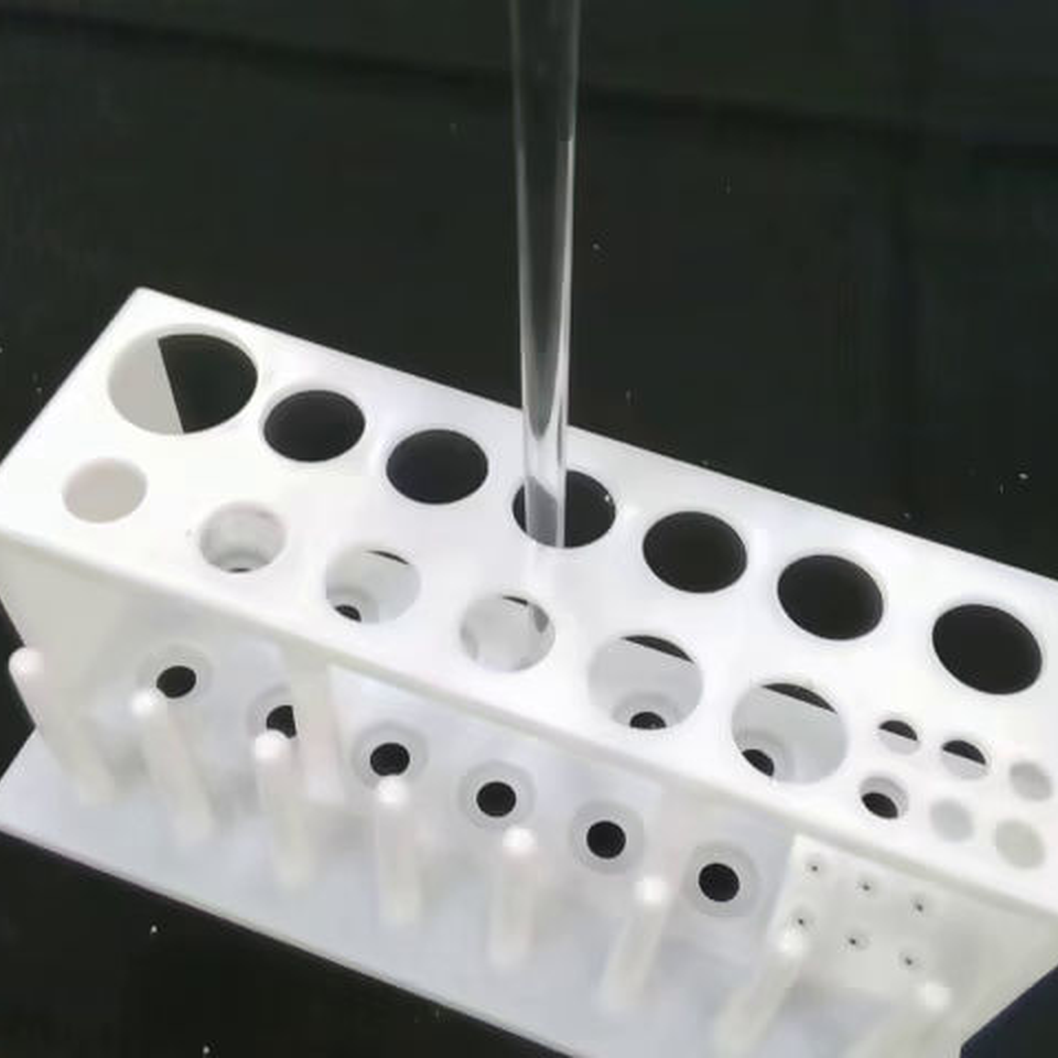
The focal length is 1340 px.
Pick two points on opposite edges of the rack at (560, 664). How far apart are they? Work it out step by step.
Real size ≈ 13.1 cm
Edge pixels: (442, 1001), (622, 443)
Size in the image = √((622 - 442)² + (1001 - 443)²) = 586 px
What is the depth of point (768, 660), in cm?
25.8
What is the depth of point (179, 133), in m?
0.46
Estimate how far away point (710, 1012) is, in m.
0.30
